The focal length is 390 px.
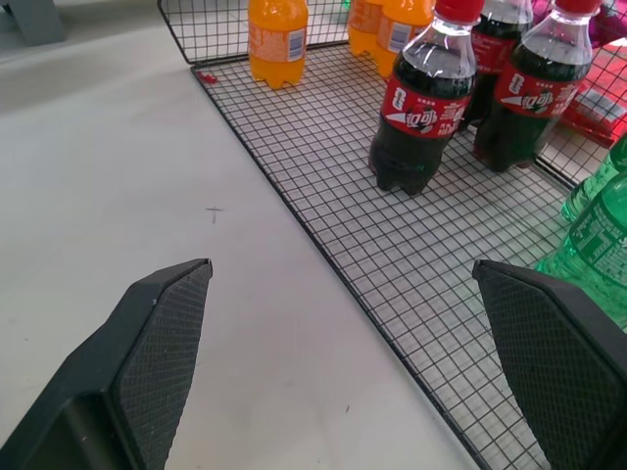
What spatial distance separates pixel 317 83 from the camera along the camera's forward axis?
0.446 meters

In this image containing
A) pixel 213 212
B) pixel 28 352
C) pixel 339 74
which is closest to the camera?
pixel 28 352

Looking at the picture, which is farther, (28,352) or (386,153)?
(386,153)

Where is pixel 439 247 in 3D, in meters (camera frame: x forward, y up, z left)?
(0.301, -0.010, -0.100)

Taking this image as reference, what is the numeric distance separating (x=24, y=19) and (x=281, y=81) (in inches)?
11.33

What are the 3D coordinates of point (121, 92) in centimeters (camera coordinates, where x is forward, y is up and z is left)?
(39.1, 14.6, 19.6)

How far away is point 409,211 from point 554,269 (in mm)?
117

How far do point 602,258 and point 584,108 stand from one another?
0.276 m

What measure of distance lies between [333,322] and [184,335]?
17.7 cm

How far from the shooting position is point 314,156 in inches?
14.16

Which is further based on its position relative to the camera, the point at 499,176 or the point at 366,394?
the point at 499,176

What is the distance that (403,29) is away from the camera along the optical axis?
0.420 metres

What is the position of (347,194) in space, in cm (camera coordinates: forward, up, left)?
(33.0, 3.4, -3.0)

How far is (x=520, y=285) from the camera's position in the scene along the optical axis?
0.080 metres

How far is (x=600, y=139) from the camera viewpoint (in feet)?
1.317

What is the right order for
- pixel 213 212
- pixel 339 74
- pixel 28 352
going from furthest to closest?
1. pixel 339 74
2. pixel 213 212
3. pixel 28 352

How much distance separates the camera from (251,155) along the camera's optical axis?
0.347 metres

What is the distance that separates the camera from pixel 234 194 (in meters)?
0.315

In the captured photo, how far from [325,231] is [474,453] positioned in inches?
6.75

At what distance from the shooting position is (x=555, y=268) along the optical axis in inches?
9.47

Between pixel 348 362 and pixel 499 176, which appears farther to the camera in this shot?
pixel 499 176

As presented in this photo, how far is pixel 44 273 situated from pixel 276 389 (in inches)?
6.71

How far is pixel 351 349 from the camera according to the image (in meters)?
0.240
